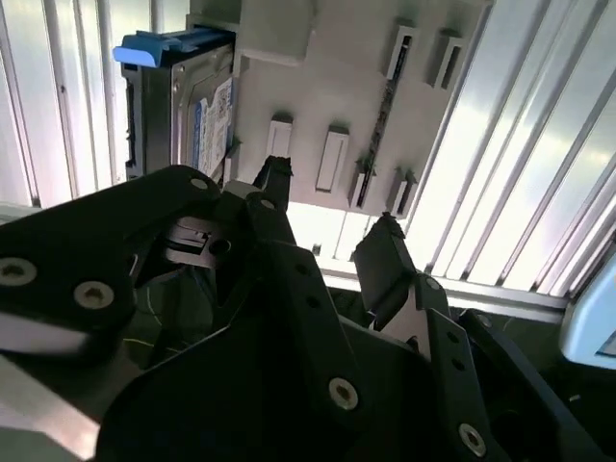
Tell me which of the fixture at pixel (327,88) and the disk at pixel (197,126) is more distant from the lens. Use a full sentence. As for the fixture at pixel (327,88) and the disk at pixel (197,126), the farther away is the fixture.
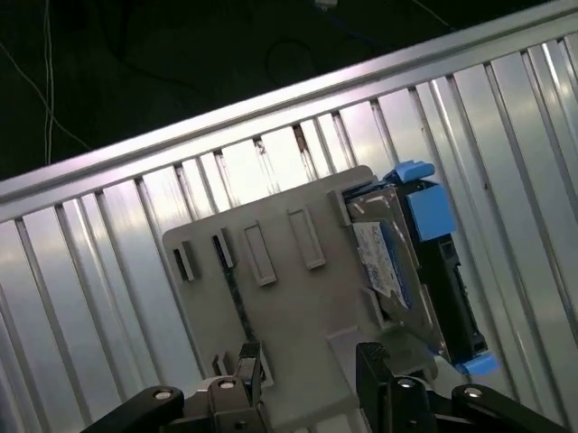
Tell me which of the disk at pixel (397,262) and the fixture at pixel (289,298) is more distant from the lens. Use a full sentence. As for the disk at pixel (397,262) and the fixture at pixel (289,298), the farther away is the fixture.
